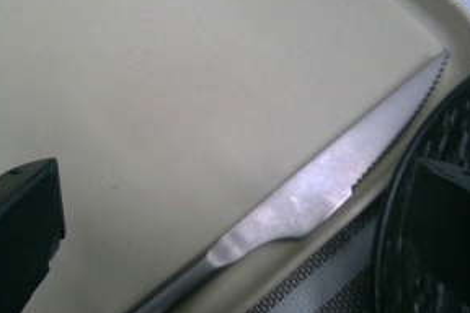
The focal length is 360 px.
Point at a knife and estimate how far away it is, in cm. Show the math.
Position in the image: (310, 199)
Endpoints: (269, 197), (302, 236)
Apparent size = √((302 − 269)² + (236 − 197)²) = 51 px
Physical size ≈ 2.0 cm
Distance from the camera = focal length × physical size / apparent size = 360 × 2.0 / 51 = 14.1 cm
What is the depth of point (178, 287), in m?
0.141
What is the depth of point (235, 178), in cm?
14.9
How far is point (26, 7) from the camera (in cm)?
17.2
